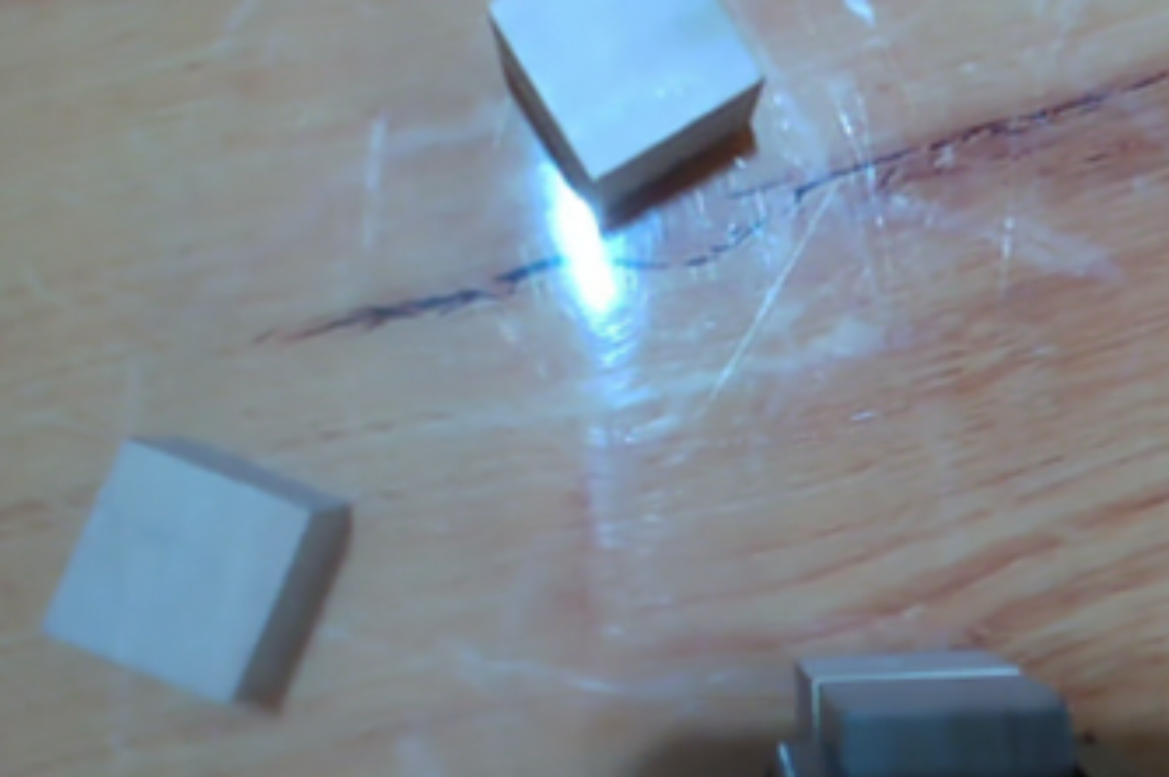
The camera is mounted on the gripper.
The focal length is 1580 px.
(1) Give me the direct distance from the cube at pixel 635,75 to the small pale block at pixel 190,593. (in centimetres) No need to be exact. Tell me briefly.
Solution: Straight line: 10 cm.
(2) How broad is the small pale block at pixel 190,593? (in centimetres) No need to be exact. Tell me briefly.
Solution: Maybe 4 cm.
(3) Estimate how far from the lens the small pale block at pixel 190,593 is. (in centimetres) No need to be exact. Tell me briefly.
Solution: It's about 23 cm away.
